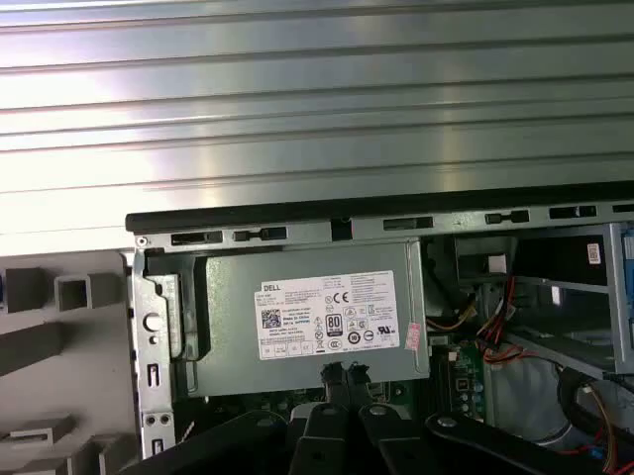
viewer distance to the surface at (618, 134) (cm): 38
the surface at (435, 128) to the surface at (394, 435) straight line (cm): 34
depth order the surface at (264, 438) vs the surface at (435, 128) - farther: surface at (435, 128)
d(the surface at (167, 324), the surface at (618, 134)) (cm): 44
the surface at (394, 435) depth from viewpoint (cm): 10
